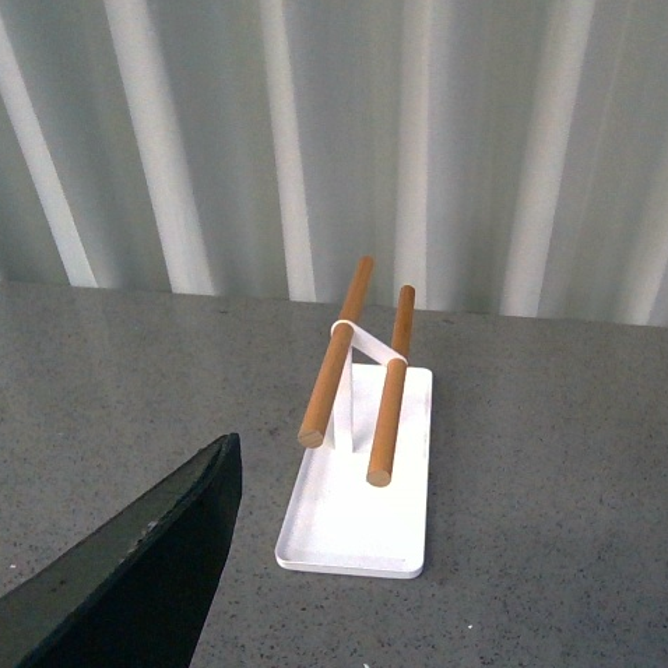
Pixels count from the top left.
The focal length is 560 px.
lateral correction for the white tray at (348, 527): Left
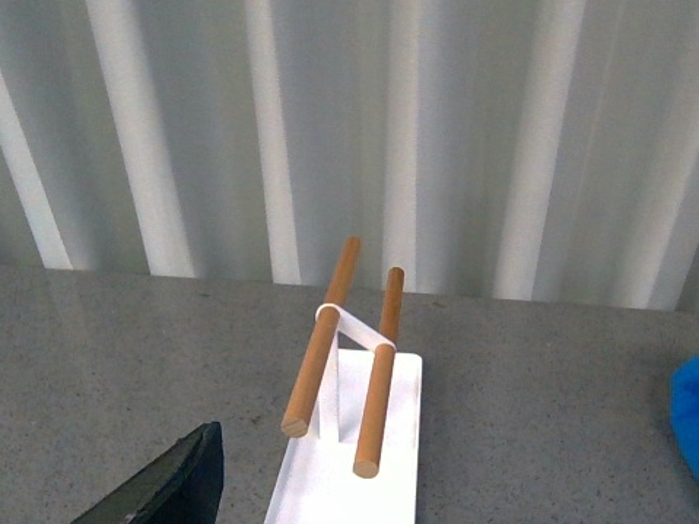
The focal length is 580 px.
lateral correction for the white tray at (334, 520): Left
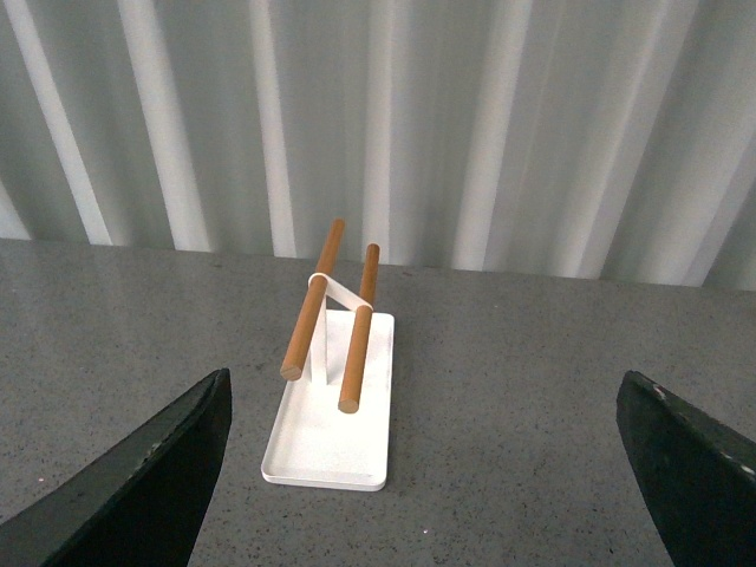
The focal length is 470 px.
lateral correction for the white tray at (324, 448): Left
